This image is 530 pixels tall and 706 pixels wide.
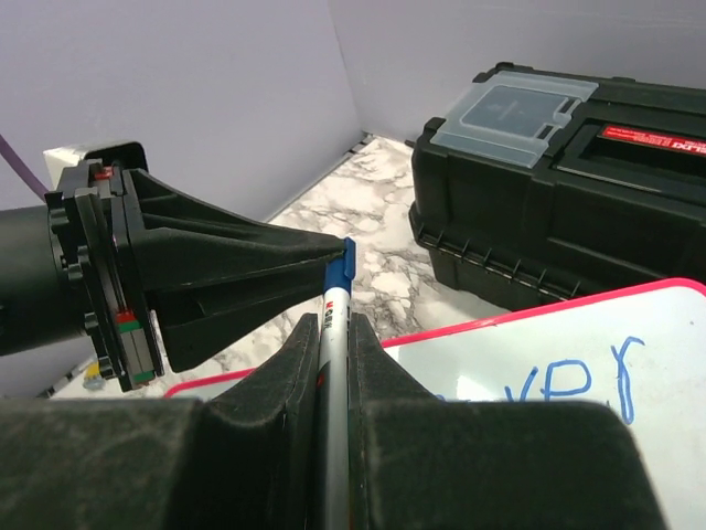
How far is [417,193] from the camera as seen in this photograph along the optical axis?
1.494 ft

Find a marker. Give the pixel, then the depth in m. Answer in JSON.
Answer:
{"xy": [334, 311], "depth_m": 0.145}

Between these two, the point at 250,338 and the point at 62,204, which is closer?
the point at 62,204

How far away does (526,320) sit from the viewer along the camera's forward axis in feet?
1.008

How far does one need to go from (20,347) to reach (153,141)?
0.512 meters

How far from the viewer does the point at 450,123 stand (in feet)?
1.398

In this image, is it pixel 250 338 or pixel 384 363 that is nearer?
pixel 384 363

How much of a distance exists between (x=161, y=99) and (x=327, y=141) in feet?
1.029

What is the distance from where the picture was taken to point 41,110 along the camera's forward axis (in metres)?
0.504

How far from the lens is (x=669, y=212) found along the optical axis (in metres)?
0.296

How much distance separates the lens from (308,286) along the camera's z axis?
18.5 centimetres

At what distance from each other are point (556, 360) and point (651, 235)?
117 mm

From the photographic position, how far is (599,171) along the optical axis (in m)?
0.338

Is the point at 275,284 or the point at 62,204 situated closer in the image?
the point at 62,204

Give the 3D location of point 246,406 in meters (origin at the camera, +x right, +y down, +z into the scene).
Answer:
(-0.018, 0.023, 0.072)

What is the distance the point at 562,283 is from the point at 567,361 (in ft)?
0.359

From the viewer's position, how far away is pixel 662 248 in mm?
312

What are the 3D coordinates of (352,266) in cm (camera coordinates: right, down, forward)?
(-0.1, 0.0, 17.8)
